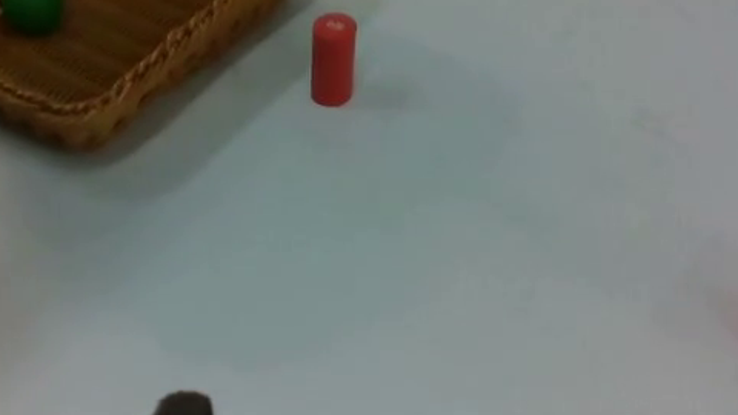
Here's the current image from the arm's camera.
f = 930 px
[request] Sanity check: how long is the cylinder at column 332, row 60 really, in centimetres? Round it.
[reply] around 7 cm
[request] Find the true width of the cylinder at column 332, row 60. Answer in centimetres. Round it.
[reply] I'd estimate 3 cm.
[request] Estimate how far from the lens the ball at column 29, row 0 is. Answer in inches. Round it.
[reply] Somewhere near 27 in.
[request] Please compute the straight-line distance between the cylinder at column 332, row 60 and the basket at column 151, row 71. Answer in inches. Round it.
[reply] The distance is about 5 in.
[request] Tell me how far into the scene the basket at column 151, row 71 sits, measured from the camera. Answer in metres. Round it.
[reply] 0.59 m or so.
